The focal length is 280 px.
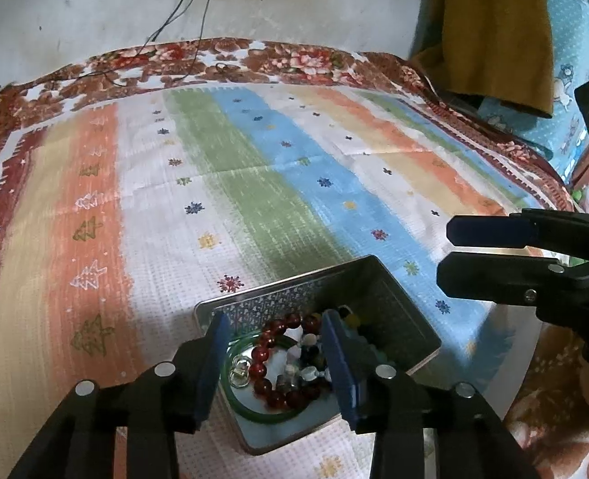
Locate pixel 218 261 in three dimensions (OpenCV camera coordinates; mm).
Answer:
(-74, 21, 262)

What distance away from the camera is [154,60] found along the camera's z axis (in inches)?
28.70

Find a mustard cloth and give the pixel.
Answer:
[495, 27]

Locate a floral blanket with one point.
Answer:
(293, 58)

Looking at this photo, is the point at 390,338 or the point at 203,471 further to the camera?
the point at 390,338

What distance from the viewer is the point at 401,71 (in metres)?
1.077

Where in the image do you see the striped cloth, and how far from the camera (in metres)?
(225, 180), 0.358 metres

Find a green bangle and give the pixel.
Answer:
[266,418]

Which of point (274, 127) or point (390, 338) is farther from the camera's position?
point (274, 127)

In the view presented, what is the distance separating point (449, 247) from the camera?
1.141 feet

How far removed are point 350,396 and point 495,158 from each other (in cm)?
100.6

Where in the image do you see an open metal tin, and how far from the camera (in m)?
[391,297], 0.196 m

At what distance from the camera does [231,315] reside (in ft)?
0.577

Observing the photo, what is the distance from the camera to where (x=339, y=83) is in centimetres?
89.9

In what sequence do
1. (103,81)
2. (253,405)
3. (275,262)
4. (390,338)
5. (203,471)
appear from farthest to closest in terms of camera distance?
(103,81), (275,262), (390,338), (253,405), (203,471)

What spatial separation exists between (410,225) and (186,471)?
37.6 cm

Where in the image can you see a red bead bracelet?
(270, 342)

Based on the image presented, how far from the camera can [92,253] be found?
23.0cm

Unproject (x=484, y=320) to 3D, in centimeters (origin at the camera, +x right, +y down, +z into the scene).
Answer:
(22.9, 9.2, 26.2)

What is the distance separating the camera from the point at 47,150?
0.345m

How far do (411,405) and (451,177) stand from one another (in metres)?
0.585

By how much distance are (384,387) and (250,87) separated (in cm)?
77.9

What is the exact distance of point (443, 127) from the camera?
836 millimetres
